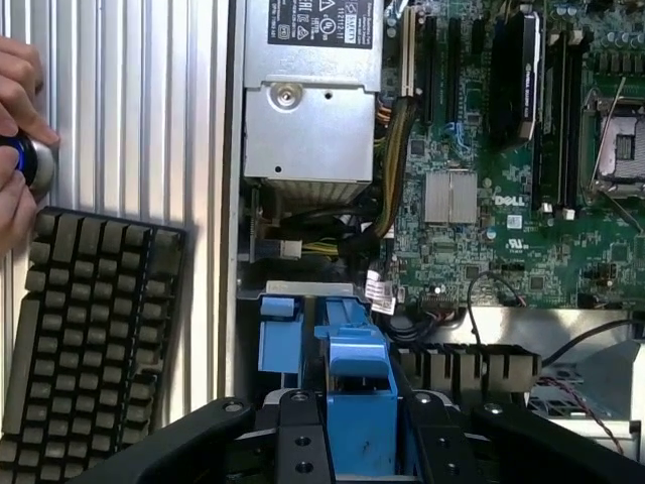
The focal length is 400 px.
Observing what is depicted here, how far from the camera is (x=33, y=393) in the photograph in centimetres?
32.8

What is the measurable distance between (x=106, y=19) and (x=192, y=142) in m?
0.14

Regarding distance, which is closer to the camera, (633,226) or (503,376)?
(503,376)

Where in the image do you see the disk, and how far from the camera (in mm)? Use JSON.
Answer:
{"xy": [354, 374], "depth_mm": 123}

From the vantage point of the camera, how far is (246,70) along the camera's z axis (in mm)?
190

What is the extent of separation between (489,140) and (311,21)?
207 millimetres

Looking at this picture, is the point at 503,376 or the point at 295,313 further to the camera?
the point at 503,376

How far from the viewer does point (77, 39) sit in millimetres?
356

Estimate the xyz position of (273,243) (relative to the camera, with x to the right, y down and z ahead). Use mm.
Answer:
(-27, -2, 221)

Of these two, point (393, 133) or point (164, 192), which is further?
point (164, 192)

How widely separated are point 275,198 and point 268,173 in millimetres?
48

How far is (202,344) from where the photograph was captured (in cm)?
36.3

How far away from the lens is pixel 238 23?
188 millimetres

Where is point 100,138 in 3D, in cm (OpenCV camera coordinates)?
(-20.2, -9.9, 35.9)

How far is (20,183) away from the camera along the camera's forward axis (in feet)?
1.05

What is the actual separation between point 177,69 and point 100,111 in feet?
0.27

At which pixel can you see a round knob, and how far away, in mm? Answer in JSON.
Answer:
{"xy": [36, 163], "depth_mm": 339}

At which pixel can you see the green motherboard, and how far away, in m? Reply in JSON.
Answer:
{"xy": [483, 183], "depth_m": 0.343}

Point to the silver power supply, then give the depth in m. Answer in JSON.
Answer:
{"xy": [311, 111], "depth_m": 0.193}

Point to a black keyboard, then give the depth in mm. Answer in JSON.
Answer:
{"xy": [86, 333], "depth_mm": 333}

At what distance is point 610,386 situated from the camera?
0.29 meters

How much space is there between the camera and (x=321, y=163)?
19.4 cm
